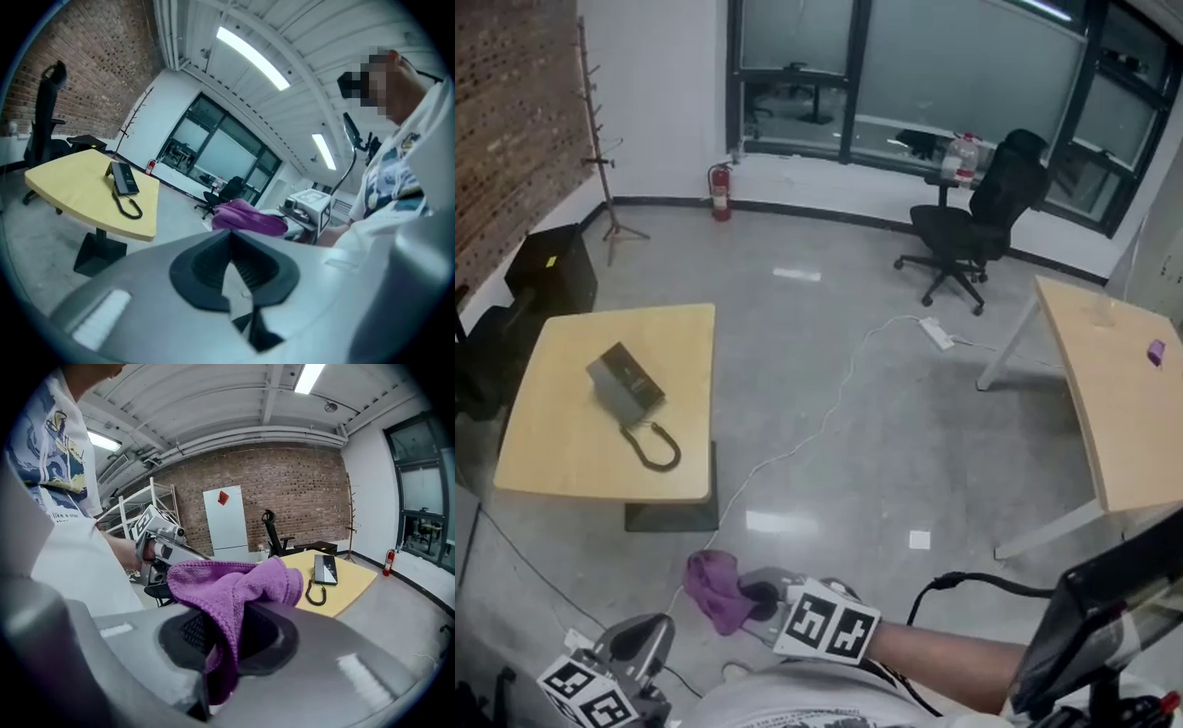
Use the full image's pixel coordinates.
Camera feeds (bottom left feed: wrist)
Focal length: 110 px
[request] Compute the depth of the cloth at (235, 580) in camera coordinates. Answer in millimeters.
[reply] ~99 mm
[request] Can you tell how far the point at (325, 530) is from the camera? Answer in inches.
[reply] ~71.5 in
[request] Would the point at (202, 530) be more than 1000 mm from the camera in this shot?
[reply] yep
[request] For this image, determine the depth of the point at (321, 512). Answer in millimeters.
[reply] ~1734 mm
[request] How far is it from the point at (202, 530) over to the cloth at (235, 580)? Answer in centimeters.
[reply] ~210.3 cm
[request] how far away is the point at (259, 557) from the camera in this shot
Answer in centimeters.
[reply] ~210.6 cm
